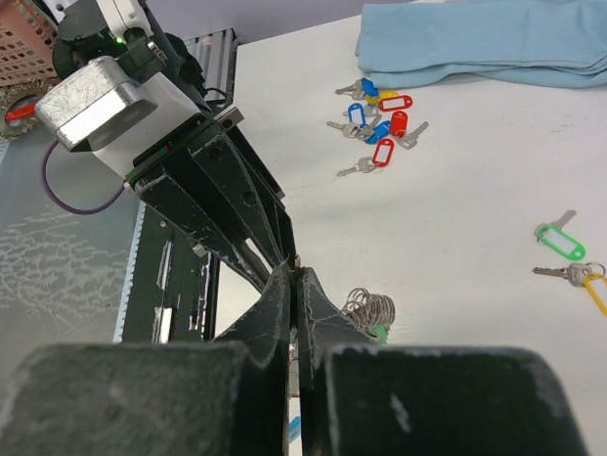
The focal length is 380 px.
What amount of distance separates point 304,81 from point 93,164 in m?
0.391

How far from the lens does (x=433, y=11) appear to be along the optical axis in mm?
571

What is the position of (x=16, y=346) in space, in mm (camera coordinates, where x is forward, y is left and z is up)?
(514, 394, -163)

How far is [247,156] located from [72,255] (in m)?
0.454

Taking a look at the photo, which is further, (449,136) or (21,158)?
(21,158)

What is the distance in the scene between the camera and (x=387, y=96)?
56.7 cm

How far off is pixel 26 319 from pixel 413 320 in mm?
526

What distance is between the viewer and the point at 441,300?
0.414m

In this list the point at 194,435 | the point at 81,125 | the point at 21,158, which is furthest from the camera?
the point at 21,158

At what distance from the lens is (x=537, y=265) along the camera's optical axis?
1.335ft

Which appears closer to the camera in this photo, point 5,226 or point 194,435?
point 194,435

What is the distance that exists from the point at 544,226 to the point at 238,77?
1.751ft

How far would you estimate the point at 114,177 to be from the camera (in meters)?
0.628

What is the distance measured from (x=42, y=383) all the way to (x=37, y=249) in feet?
2.256

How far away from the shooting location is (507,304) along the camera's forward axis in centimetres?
39.6

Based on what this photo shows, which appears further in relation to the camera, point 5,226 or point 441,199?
point 5,226

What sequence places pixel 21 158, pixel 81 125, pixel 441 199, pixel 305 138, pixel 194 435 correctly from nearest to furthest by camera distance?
pixel 194 435, pixel 81 125, pixel 441 199, pixel 305 138, pixel 21 158

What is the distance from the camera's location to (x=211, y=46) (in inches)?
29.18

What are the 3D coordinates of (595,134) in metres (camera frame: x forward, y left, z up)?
(0.461, -0.355, 0.113)

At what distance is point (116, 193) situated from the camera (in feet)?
1.995

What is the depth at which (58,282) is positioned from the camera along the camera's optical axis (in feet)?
1.807

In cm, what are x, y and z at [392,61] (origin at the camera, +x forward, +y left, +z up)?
(57.9, -13.5, 25.3)

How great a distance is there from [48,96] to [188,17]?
684 millimetres
